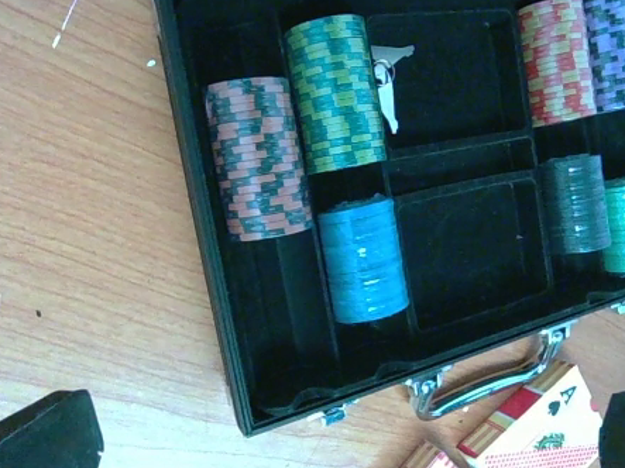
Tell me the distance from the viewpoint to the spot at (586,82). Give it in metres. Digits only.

0.303

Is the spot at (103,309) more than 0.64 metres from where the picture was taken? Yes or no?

no

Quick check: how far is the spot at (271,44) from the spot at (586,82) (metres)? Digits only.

0.180

